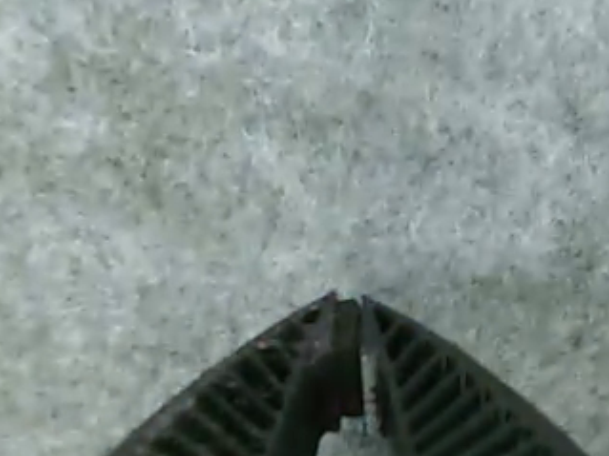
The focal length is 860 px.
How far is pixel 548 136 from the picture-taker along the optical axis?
0.449ft

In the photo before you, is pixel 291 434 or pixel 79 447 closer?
pixel 291 434

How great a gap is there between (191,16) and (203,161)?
0.88 inches

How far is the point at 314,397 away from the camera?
4.60 inches

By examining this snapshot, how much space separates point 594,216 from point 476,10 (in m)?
0.04

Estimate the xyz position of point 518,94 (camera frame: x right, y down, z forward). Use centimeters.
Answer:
(3.4, -2.1, 13.7)

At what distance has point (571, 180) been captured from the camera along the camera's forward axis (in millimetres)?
137

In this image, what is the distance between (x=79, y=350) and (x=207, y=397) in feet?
0.12

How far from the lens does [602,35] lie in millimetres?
137

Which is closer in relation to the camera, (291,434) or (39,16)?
(291,434)

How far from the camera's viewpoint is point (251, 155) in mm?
136

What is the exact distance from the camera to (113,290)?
13.5cm

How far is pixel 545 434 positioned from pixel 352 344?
0.03 metres

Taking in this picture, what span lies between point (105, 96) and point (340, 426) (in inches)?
2.40

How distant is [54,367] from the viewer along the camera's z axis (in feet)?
0.44

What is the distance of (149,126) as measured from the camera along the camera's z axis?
0.444 ft

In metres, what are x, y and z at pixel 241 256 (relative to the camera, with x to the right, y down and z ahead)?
(-0.010, 0.004, 0.136)

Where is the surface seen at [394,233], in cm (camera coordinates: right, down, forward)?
(1.4, 0.1, 13.7)

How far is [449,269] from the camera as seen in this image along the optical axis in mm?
137

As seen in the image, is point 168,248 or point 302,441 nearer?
point 302,441

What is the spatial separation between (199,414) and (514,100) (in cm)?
7.1
